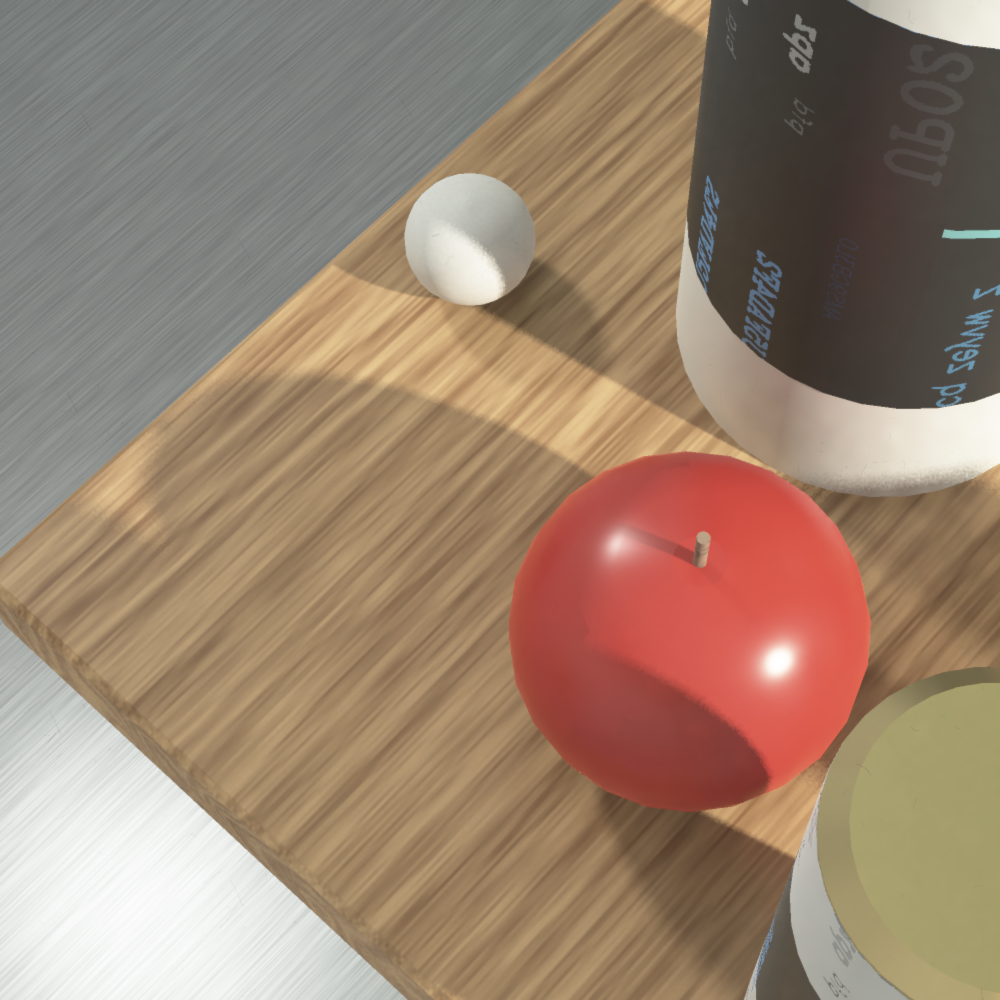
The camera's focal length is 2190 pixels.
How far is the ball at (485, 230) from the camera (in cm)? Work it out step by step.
Real span ≈ 2.9 cm
Edges: (411, 268), (528, 210)
Apparent span = √((528 - 411)² + (268 - 210)²) = 131 px
Distance = focal length × real span / apparent span = 2190 × 2.9 / 131 = 48.5 cm
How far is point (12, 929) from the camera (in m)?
1.39
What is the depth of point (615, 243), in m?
0.51
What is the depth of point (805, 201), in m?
0.39
